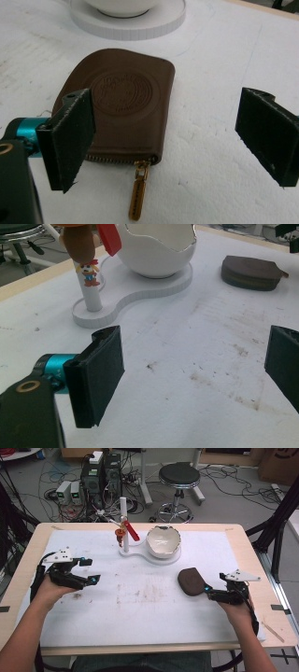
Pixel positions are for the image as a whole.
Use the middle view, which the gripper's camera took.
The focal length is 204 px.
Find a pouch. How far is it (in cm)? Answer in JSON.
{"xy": [253, 272], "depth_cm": 36.0}
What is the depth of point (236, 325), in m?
0.292
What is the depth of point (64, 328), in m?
0.260
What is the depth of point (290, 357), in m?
0.089
